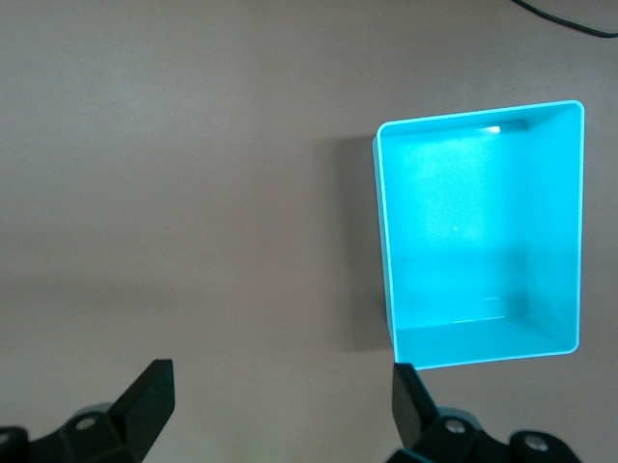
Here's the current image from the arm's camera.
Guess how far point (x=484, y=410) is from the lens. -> About 616 mm
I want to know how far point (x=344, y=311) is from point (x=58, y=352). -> About 467 mm
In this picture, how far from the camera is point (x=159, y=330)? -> About 591 mm
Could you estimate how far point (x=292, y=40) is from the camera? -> About 510 mm
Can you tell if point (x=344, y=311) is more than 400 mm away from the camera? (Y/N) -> Y
